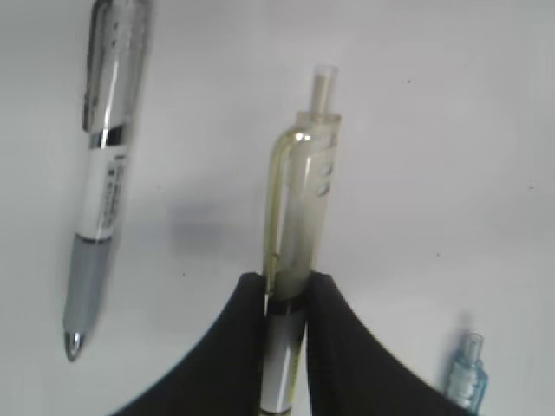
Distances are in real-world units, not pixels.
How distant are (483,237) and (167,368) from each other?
0.437ft

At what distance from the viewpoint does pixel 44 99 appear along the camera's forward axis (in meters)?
0.141

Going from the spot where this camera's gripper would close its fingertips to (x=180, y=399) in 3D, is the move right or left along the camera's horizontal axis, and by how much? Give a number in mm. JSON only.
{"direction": "left", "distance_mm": 17}

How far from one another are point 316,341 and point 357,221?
0.067 m

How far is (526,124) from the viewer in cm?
14.8

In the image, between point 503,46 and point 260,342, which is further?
point 503,46

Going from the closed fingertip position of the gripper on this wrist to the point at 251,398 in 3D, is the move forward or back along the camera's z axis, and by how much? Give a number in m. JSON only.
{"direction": "back", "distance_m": 0.041}

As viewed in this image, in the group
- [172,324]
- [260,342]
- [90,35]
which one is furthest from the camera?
[172,324]

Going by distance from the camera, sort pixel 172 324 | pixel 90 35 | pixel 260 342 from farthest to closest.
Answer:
pixel 172 324 > pixel 90 35 > pixel 260 342

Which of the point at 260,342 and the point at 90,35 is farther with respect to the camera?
the point at 90,35

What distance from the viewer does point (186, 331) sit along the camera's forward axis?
168 mm

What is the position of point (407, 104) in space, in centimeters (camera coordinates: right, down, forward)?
(4.4, -3.0, 14.5)

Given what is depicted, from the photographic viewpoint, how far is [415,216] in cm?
15.7

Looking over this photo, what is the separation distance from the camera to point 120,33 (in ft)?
0.430

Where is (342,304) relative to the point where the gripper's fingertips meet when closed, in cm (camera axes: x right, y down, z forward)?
(1.3, -0.6, -2.1)

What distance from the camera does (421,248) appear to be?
0.161 metres

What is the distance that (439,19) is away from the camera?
137mm

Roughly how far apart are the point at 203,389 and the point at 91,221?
0.312ft

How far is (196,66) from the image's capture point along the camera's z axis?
0.139m

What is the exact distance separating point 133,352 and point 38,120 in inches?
3.72

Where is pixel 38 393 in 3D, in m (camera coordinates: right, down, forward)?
(-0.098, 0.082, 0.176)

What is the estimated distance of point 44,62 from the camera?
0.138 meters

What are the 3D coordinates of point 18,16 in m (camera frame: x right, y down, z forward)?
(-0.081, -0.055, 0.134)

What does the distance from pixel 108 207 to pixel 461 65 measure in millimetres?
127

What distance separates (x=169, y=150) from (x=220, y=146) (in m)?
0.018

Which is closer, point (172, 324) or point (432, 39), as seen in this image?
point (432, 39)

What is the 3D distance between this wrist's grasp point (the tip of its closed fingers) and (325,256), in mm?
44
